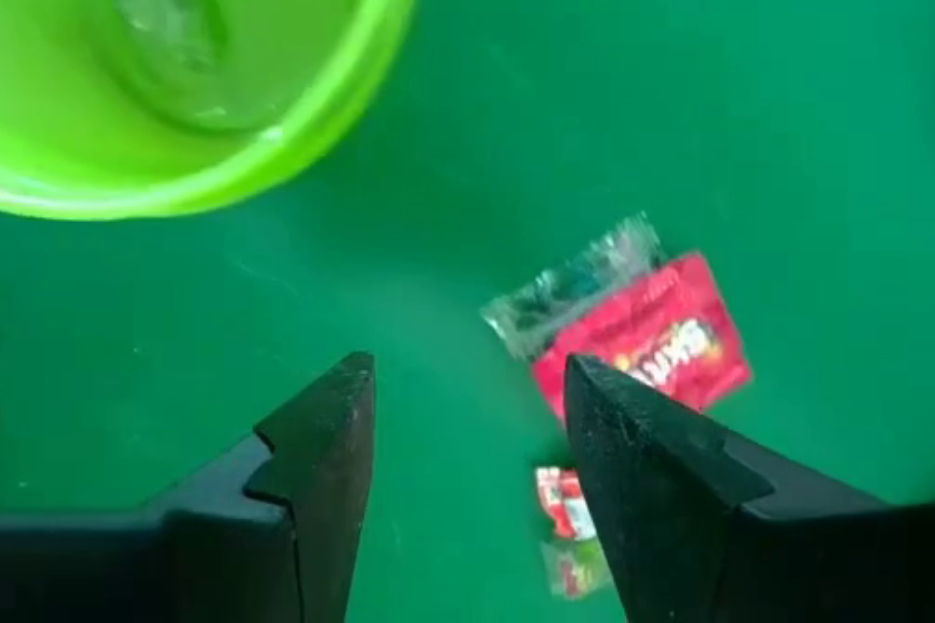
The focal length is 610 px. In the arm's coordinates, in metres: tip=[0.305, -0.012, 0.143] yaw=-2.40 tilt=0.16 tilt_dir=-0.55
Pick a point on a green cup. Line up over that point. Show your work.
Green cup: at (12, 95)
Spot straight below the gripper: (469, 258)
Gap right in the image ≈ -0.135 m
Gap up in the image ≈ 0.058 m
Image right, in the arm's axes = (cos(yaw), sin(yaw)) = (cos(-2.40), sin(-2.40)) = (-0.737, -0.675)
Image up, in the arm's axes = (-sin(yaw), cos(yaw)) = (0.675, -0.737)
Move = gap right × image right + gap up × image up = -0.135 × (-0.737, -0.675) + 0.058 × (0.675, -0.737) = (0.139, 0.048) m
New position = tip + move = (0.305, -0.012) + (0.139, 0.048) = (0.444, 0.036) m
Distance to move = √(0.139² + 0.048²) = 0.147 m
Lined up to begin with (within 0.02 m)? 0.147 ≥ 0.02, so no
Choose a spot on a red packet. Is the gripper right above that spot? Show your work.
Red packet: at (660, 331)
Spot straight below the gripper: (469, 258)
Gap right in the image ≈ 0.081 m
Gap up in the image ≈ -0.029 m
Image right, in the arm's axes = (cos(yaw), sin(yaw)) = (cos(-2.40), sin(-2.40)) = (-0.737, -0.675)
Image up, in the arm's axes = (-sin(yaw), cos(yaw)) = (0.675, -0.737)
Move = gap right × image right + gap up × image up = 0.081 × (-0.737, -0.675) + (-0.029) × (0.675, -0.737) = (-0.079, -0.033) m
New position = tip + move = (0.305, -0.012) + (-0.079, -0.033) = (0.226, -0.045) m
Distance to move = √((-0.079)² + (-0.033)²) = 0.086 m
Lined up (within 0.02 m)? 0.086 ≥ 0.02, so no
